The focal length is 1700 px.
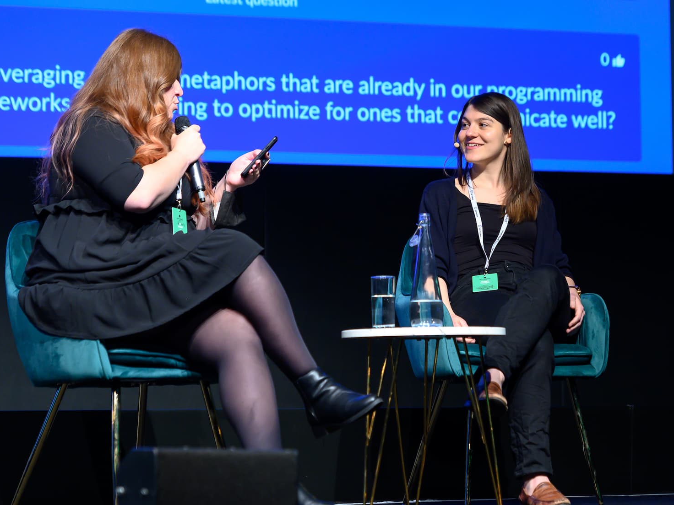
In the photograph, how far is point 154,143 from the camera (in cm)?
413

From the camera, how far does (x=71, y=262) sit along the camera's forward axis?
3.85m

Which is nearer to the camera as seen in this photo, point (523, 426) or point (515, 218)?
point (523, 426)

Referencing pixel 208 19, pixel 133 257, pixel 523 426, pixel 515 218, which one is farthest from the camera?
pixel 208 19

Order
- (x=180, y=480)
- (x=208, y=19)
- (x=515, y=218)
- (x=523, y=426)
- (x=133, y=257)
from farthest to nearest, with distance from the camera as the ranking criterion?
(x=208, y=19) → (x=515, y=218) → (x=523, y=426) → (x=133, y=257) → (x=180, y=480)

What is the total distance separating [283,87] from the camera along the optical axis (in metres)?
6.80

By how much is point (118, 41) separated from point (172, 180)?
1.61 ft

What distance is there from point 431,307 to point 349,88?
278cm

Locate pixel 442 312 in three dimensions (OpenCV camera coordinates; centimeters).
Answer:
(26, 15, 425)

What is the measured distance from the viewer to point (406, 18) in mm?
7044

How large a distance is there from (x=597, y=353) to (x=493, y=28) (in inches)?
88.3

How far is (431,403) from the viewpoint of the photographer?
4884 millimetres

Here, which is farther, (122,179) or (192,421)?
(192,421)

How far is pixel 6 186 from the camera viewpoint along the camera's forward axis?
6.80m

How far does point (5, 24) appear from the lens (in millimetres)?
6376

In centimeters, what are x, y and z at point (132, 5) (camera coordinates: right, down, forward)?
(-79, -96, 661)

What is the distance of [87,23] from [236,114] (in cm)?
68

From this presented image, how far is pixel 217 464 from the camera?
230cm

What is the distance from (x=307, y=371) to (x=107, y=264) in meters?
0.54

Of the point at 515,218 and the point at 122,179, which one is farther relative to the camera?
the point at 515,218

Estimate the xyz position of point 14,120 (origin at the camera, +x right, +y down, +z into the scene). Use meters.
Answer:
(-1.21, -0.49, 6.38)

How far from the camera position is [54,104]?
21.1 feet

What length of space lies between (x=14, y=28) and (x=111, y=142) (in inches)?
103
